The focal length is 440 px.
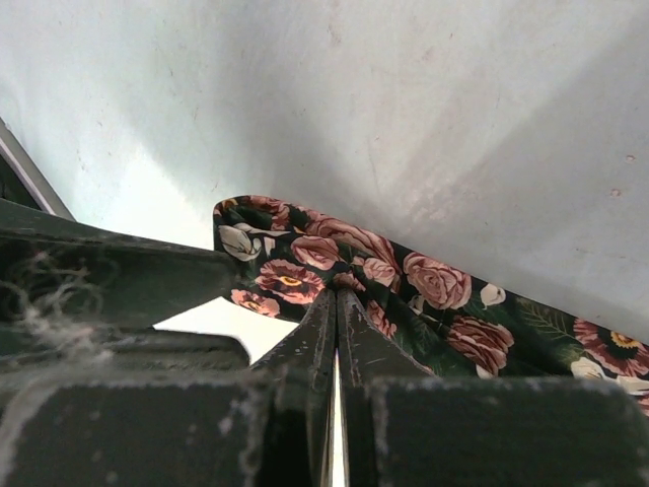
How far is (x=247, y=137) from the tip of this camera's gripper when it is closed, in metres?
0.07

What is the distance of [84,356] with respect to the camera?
0.336ft

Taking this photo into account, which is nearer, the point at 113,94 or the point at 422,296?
the point at 422,296

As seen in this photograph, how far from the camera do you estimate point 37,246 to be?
0.390 feet

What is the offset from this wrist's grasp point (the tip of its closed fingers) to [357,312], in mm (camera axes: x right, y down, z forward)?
(5, 0, -34)

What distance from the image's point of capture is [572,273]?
0.363 feet

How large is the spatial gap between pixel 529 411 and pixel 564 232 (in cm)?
9.1

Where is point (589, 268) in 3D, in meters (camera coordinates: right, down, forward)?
(0.067, 0.006, 0.108)

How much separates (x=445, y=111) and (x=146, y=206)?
16.3 cm

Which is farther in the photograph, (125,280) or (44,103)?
(44,103)

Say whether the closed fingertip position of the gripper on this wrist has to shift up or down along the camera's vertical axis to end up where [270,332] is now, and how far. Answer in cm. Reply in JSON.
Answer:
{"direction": "down", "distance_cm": 2.2}

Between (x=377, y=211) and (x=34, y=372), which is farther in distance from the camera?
(x=377, y=211)

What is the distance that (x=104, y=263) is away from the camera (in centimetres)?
13.0

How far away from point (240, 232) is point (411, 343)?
6.6 cm

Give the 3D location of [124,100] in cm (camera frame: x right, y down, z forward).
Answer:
(-9.3, -6.7, 20.5)

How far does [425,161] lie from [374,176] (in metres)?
0.02

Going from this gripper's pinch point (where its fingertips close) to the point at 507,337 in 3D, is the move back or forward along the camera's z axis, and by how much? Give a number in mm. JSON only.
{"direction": "back", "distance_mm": 27}

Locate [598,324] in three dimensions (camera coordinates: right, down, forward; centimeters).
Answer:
(7.2, 2.1, 11.1)

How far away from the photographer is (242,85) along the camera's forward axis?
15.8 cm

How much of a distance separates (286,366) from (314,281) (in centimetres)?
6.5

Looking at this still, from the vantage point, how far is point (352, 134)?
0.450 ft

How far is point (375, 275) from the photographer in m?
0.14

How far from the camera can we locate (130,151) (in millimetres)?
216

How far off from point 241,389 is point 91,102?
23.4 cm

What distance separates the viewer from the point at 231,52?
0.511 feet

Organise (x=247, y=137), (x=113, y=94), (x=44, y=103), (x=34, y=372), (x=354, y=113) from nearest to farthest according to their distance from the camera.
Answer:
(x=34, y=372) → (x=354, y=113) → (x=247, y=137) → (x=113, y=94) → (x=44, y=103)

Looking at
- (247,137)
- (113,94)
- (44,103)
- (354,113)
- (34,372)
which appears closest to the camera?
(34,372)
